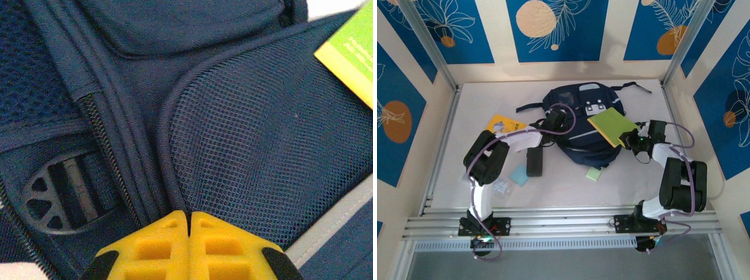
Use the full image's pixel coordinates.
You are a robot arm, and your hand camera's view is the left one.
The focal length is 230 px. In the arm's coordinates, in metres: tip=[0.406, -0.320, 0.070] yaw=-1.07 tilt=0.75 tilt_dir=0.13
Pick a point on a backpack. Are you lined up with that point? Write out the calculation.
Backpack: at (262, 134)
Spot straight below the gripper: (189, 223)
Offset right in the picture: about 0.039 m
Offset up in the picture: about 0.040 m
Picture right, in the arm's axes = (cos(yaw), sin(yaw)) = (cos(-1.07), sin(-1.07)) = (0.480, -0.877)
Picture up, in the arm's axes = (-sin(yaw), cos(yaw)) = (0.877, 0.480)
Move = offset right * picture right + offset up * picture up = 0.039 * (0.480, -0.877) + 0.040 * (0.877, 0.480) = (0.054, -0.015) m
New position = tip + move = (0.406, -0.320) + (0.054, -0.015) = (0.460, -0.335) m
Length of the move = sqrt(0.054^2 + (-0.015)^2) = 0.056 m
Lined up (within 0.02 m)? 0.056 >= 0.02, so no
